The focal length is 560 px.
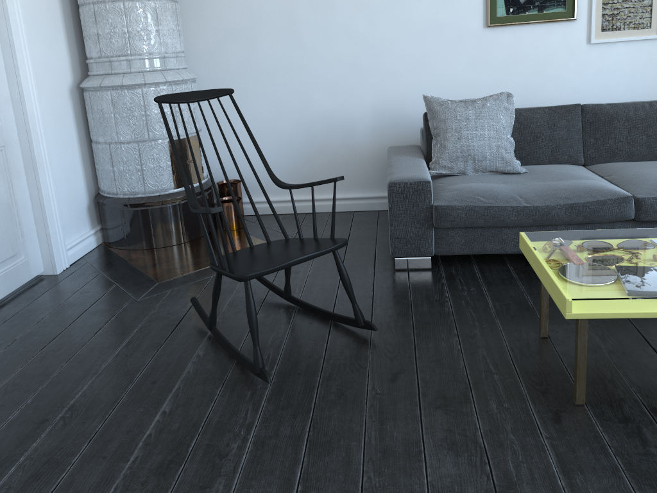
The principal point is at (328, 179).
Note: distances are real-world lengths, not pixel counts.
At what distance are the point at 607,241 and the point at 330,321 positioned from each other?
9.72 m

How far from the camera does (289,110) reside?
3.96 meters

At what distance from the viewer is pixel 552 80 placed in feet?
12.3

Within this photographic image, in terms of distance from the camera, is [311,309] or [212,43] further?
[212,43]

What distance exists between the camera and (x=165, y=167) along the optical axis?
351 cm

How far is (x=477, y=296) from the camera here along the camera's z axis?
8.49 feet

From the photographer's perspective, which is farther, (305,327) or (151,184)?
(151,184)

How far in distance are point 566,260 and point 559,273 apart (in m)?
0.32

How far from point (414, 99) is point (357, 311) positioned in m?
1.95

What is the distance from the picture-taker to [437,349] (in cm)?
216

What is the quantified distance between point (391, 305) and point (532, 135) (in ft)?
4.99

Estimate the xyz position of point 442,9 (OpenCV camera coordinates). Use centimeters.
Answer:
(75, -111, 371)

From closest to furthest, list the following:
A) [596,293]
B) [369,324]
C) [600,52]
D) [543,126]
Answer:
[369,324] < [543,126] < [600,52] < [596,293]

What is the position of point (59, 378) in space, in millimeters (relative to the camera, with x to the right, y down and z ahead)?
(-1024, 758, 2149)

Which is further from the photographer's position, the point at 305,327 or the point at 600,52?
the point at 600,52

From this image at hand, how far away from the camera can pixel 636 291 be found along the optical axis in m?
9.74

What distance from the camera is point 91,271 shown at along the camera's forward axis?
325 centimetres

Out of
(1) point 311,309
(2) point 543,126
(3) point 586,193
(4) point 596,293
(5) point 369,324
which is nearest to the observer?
(5) point 369,324

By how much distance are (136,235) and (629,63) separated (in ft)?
11.0

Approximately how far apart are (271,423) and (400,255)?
1299 mm

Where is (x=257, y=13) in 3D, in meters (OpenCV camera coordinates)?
(-0.48, -1.12, 3.83)

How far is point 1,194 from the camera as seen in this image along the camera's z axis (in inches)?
115

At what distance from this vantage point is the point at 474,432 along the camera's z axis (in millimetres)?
1691
